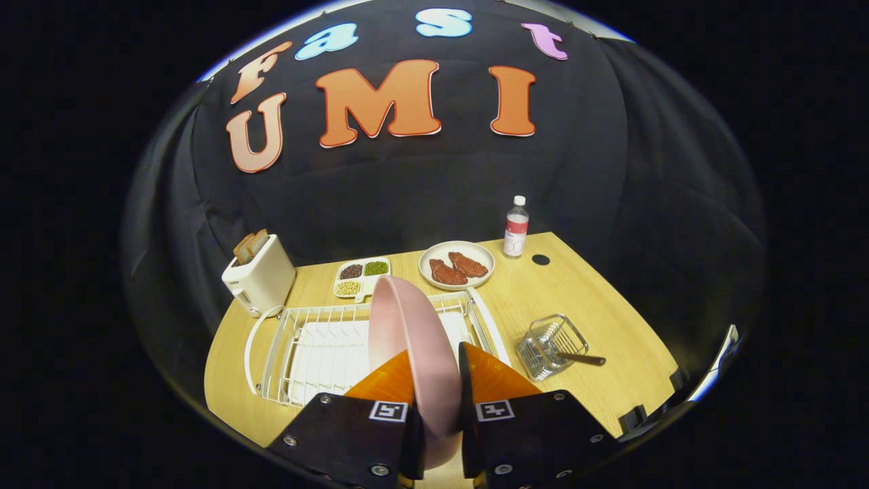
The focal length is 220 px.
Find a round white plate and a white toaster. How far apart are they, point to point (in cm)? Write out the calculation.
Round white plate: pixel (469, 248), depth ≈ 60.5 cm
White toaster: pixel (258, 280), depth ≈ 35.5 cm
Offset in the image plane ≈ 47.8 cm
Depth offset = 60.5 - 35.5 = 25.0 cm
Straight-line distance = sqrt(offset in the image plane^2 + depth offset^2) = sqrt(47.8^2 + 25.0^2) = 53.9 cm
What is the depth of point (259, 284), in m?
0.359
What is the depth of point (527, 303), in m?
0.437
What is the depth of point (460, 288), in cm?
47.6
